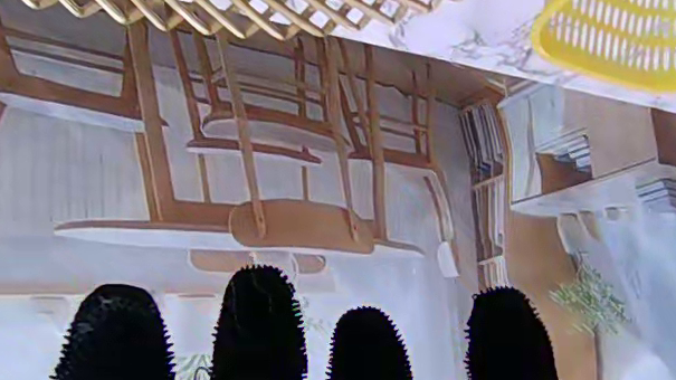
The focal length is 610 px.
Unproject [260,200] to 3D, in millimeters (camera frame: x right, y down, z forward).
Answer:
(-80, 13, 667)

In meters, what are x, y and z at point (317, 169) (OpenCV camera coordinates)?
(-0.021, -0.022, 0.721)

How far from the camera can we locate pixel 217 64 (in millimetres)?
693

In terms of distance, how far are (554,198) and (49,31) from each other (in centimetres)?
79.9

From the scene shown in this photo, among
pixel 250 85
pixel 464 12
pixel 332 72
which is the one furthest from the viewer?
pixel 332 72

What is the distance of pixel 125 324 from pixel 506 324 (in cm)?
7.2

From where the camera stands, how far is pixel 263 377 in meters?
0.101

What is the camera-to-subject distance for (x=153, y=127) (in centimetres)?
63.2

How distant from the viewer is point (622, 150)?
1151 mm

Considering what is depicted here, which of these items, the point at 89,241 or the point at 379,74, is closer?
the point at 89,241

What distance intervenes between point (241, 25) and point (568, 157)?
92.7 cm

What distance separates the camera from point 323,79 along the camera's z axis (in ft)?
2.513

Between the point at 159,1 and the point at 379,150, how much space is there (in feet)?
1.750

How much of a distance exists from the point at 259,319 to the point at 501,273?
0.860m

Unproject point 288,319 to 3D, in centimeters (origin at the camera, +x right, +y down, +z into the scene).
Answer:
(-0.9, 2.3, 10.9)

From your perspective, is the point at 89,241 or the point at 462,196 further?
the point at 462,196

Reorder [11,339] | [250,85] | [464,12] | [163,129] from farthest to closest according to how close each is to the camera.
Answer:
[250,85] → [163,129] → [11,339] → [464,12]

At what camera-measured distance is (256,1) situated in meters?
0.279

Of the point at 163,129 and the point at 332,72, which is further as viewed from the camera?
the point at 332,72

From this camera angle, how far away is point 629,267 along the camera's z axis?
1084 millimetres

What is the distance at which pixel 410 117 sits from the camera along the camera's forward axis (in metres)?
0.847

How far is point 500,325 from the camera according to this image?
0.121 m

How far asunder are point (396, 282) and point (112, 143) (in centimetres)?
34.4
